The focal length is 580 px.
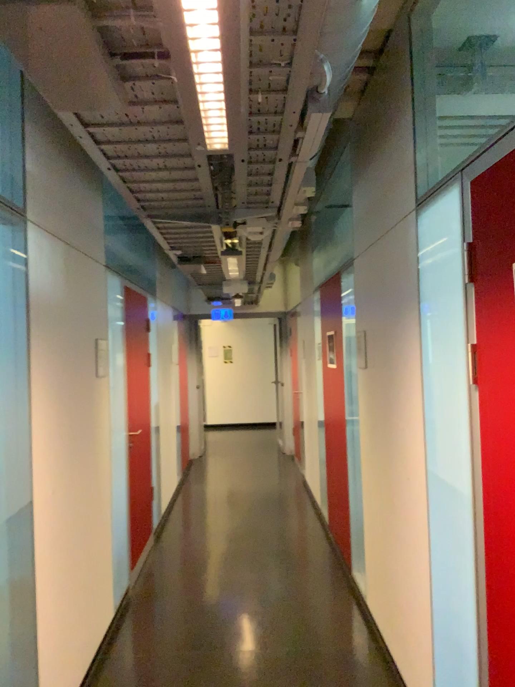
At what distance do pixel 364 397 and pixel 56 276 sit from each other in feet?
5.74

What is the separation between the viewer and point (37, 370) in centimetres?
226

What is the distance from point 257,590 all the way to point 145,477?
1.34 m

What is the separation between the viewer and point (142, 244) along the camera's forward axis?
3.99 meters

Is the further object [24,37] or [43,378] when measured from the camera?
[43,378]

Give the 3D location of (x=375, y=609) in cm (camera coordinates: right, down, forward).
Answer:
(63, 144, 304)

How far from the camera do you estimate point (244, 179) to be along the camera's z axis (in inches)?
96.0

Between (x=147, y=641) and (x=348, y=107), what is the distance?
127 inches

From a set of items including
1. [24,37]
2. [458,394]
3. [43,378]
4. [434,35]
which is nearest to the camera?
[24,37]

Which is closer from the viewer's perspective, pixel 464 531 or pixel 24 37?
pixel 24 37

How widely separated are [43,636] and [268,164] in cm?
203

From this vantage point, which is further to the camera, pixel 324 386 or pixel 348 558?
pixel 324 386

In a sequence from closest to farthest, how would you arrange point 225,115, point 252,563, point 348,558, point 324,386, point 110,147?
point 225,115 < point 110,147 < point 348,558 < point 252,563 < point 324,386

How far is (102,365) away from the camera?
3.34 m

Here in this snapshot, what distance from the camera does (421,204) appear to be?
7.17 ft

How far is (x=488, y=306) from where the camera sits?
1631 mm

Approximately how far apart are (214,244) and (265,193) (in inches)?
48.0

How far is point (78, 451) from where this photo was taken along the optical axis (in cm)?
280

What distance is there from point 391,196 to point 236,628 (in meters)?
2.52

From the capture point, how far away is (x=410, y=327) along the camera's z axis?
91.5 inches

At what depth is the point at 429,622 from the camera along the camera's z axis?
2166 mm

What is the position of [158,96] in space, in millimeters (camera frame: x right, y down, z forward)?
(-270, -658, 1585)

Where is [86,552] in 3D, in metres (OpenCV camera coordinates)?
(-0.85, 1.08, 2.88)
